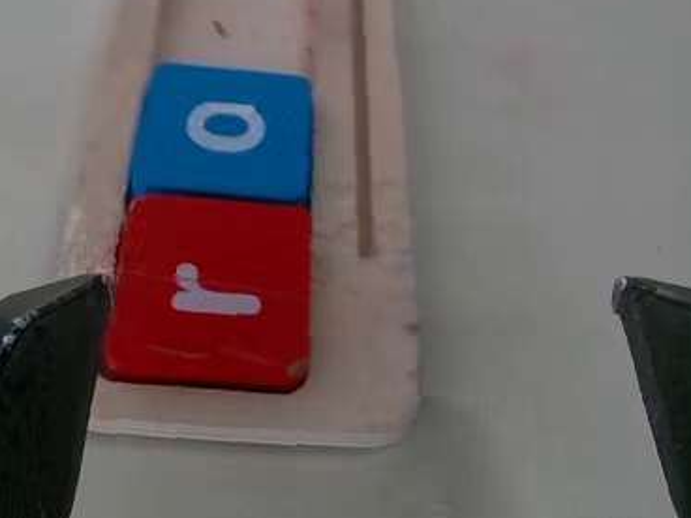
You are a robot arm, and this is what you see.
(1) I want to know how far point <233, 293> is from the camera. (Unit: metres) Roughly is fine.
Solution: It's 0.12 m away.
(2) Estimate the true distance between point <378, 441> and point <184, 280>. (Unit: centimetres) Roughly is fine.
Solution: Just about 4 cm.
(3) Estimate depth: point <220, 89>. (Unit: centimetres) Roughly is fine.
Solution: I'd estimate 15 cm.
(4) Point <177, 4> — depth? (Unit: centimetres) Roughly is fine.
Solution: Close to 17 cm.
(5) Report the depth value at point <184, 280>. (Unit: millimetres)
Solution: It's 123 mm away.
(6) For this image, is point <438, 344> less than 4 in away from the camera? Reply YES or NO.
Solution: NO
